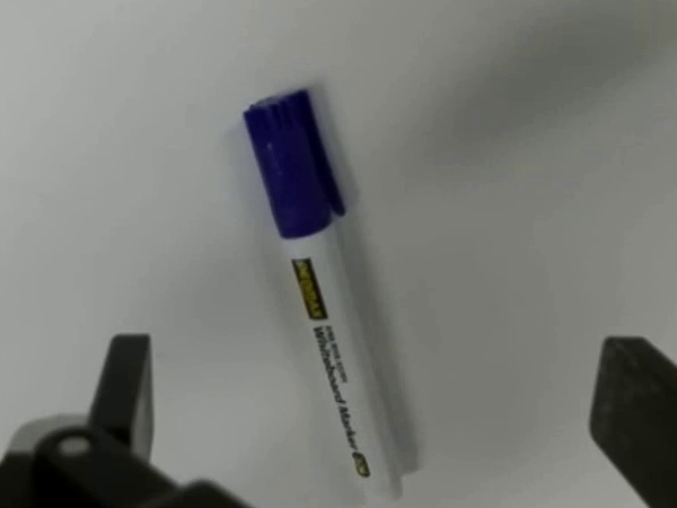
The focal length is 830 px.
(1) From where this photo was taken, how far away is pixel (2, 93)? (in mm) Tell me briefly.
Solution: Relative to the camera, pixel (2, 93) sits at a depth of 227 mm.
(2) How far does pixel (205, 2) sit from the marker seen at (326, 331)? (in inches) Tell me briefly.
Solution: The segment joining the marker seen at (326, 331) and pixel (205, 2) has a length of 3.9 in.
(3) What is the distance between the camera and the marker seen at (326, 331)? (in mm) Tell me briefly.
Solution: The marker seen at (326, 331) lies at roughly 243 mm from the camera.
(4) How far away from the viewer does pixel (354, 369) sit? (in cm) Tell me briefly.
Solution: Pixel (354, 369) appears at a camera distance of 24.8 cm.
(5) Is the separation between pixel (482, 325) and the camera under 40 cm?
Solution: yes
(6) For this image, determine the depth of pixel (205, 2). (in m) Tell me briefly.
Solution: The camera sees pixel (205, 2) at a depth of 0.224 m.
